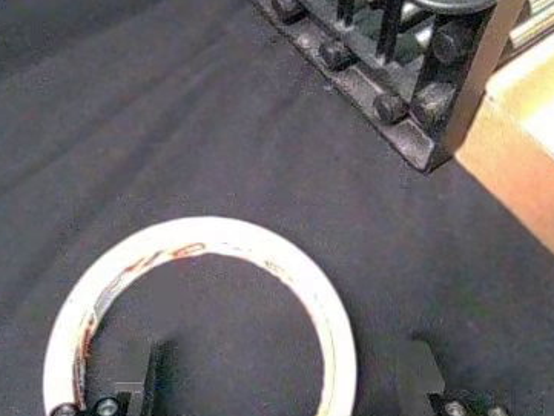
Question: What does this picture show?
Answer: A white ring with reddish marks lies on a dark cloth between the tips of a gripper, with a black rack-like object and a tan, box-like object at the upper right.

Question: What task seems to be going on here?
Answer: Reaching for a white ring

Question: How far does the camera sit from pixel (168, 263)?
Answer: roughly 0.205 metres

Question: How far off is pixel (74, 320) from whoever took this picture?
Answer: roughly 0.189 metres

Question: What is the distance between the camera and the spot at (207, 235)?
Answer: roughly 0.201 metres

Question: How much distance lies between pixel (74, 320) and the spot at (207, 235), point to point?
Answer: roughly 0.050 metres

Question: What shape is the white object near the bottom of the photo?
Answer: It is shaped like a round ring with an open center.

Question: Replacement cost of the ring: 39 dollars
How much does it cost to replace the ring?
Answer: Replacing the ring costs 39 dollars.

